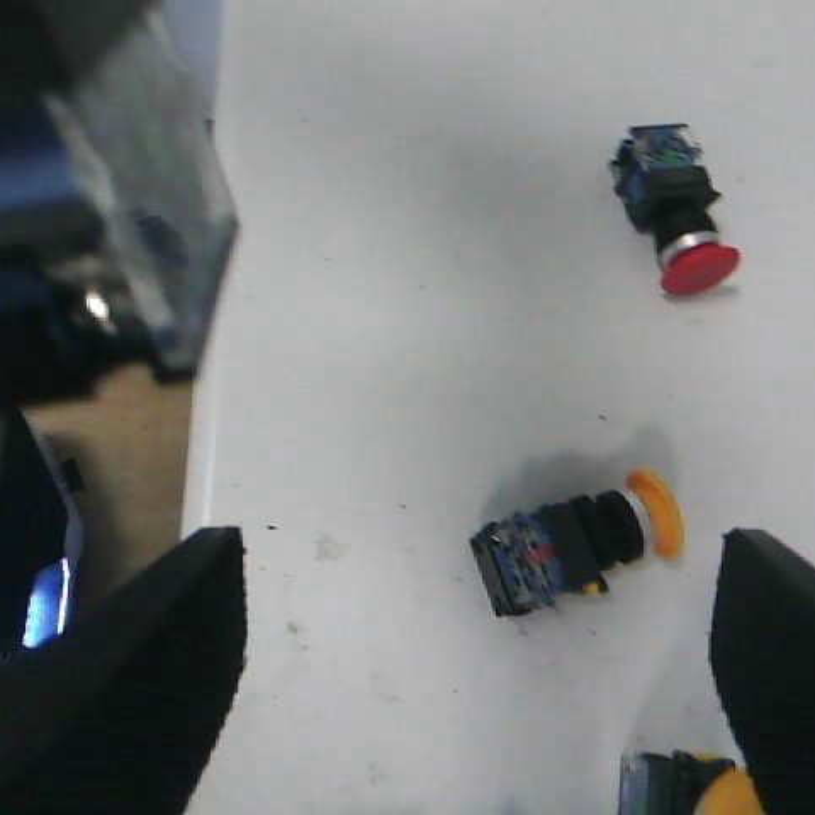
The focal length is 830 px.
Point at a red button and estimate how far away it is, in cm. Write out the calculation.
Position in the image: (696, 270)
Edge pixels: (663, 283), (738, 253)
Size in pixels = sqrt((738 - 663)**2 + (283 - 253)**2) = 81 px
Real size ~ 3.6 cm
Depth = focal length * real size / size in pixels = 830 * 3.6 / 81 = 36.9 cm
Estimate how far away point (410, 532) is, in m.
0.332
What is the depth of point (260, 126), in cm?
36.8
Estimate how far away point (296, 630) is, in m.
0.310
